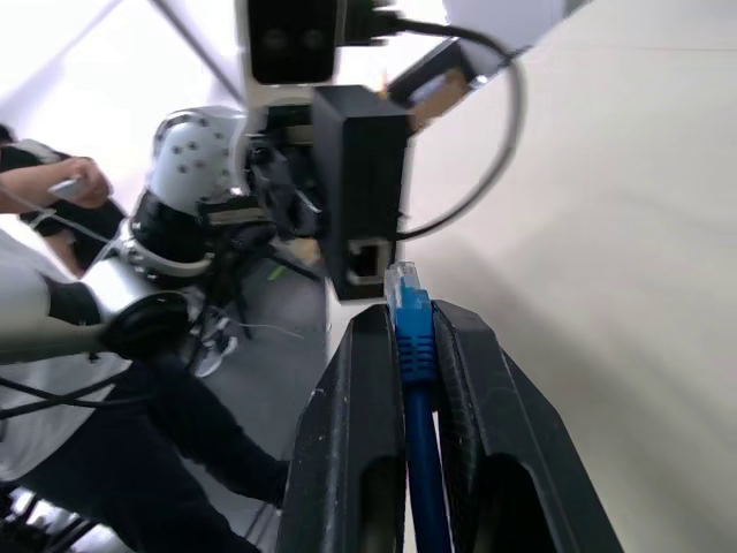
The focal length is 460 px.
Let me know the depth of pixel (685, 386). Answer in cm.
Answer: Around 17.7 centimeters.
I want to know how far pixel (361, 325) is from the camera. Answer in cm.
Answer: Around 8.0 centimeters.
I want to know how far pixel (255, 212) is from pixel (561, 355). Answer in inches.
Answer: Around 6.6 inches.
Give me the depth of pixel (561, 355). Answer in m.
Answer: Around 0.227 meters.
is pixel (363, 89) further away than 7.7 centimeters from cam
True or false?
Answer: True.
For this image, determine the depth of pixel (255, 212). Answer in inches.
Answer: Around 8.8 inches.
